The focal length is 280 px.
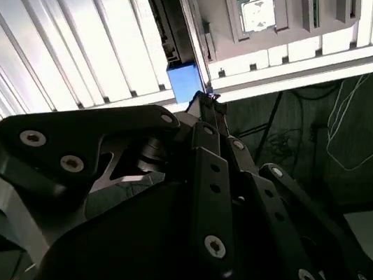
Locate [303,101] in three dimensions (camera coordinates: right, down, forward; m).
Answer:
(0.543, -0.176, 1.270)

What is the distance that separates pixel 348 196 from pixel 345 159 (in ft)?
0.979

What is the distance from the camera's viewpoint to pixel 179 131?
118mm

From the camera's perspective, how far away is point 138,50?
333 mm

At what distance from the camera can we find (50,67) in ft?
1.141

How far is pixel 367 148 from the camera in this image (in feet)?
4.670

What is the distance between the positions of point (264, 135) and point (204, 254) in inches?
45.08

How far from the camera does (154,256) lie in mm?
65

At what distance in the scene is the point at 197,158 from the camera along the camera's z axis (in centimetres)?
9.5

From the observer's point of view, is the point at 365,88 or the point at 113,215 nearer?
the point at 113,215

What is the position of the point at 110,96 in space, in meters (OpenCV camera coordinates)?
(-0.102, -0.059, 0.370)

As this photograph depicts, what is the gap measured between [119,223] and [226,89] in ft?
1.029

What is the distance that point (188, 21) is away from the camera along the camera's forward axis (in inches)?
6.66

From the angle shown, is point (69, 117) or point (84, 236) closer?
point (84, 236)

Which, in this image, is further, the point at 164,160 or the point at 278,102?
the point at 278,102

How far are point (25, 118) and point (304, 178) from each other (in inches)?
64.53

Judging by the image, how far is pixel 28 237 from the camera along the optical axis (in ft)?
0.226
